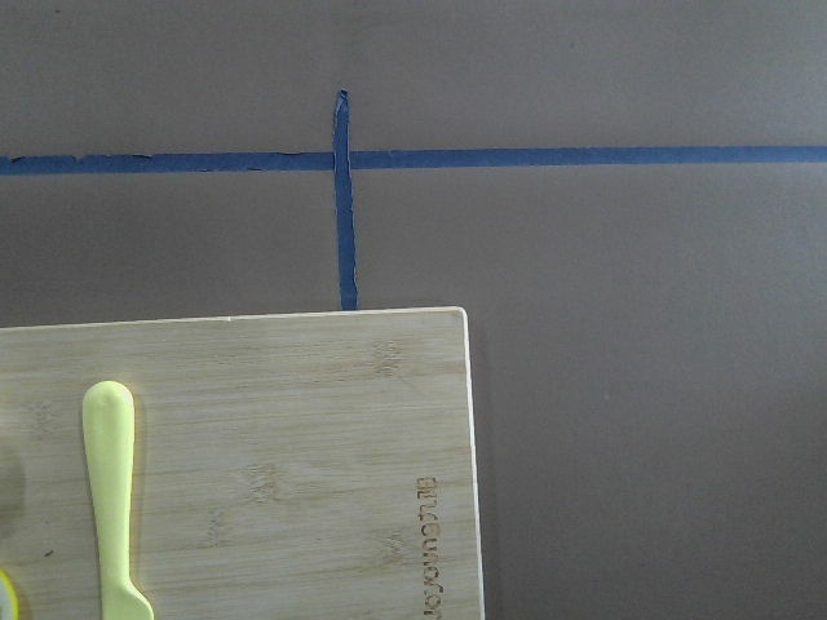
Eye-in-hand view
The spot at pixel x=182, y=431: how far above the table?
1.7 centimeters.

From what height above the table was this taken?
32.4 centimeters.

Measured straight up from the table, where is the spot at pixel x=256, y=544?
1.8 centimeters.

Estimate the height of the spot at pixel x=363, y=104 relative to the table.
0.0 centimeters.

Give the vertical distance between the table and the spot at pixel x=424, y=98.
0.0 centimeters.

